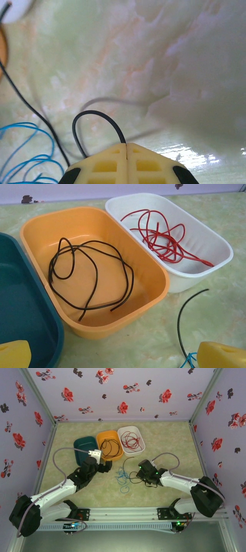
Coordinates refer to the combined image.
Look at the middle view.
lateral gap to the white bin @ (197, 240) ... 17cm right
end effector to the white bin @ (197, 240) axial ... 29cm
